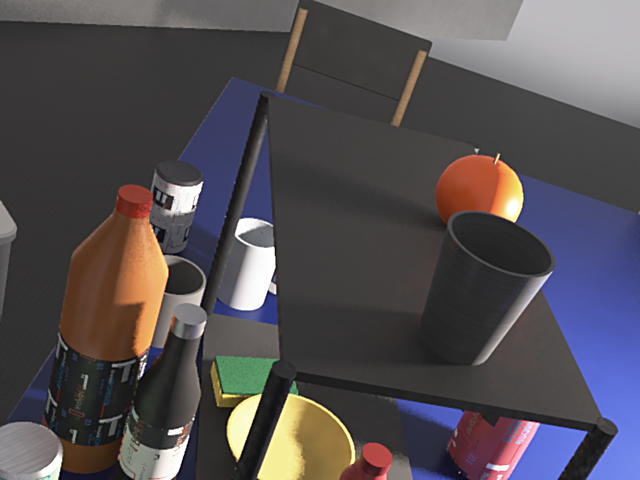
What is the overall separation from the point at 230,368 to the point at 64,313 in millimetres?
271

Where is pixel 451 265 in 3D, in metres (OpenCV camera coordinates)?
(0.095, 0.018, 0.625)

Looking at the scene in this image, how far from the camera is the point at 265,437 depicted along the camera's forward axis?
2.031 ft

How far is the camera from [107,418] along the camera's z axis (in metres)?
0.847

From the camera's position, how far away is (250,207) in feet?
4.634

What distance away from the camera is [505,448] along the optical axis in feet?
3.276

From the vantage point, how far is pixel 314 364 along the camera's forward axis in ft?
2.002

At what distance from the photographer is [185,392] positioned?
796 mm

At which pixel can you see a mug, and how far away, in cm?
(248, 265), 114.3 cm

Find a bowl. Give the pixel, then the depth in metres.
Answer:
(297,441), 0.989 metres

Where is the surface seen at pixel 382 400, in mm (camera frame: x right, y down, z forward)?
(79, 203, 1098)

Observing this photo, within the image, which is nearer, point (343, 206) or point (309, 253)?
point (309, 253)

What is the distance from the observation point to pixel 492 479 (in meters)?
1.027

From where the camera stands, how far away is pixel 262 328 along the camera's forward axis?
1.147 m

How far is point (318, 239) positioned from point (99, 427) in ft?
0.982

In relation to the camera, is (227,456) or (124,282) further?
(227,456)

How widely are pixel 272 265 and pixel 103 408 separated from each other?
37.9 centimetres

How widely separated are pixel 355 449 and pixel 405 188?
0.326 meters

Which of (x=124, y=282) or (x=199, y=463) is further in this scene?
(x=199, y=463)
